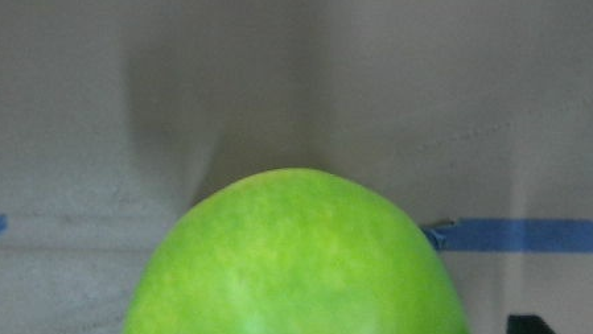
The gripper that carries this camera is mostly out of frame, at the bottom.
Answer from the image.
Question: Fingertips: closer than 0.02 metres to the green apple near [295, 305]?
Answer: No.

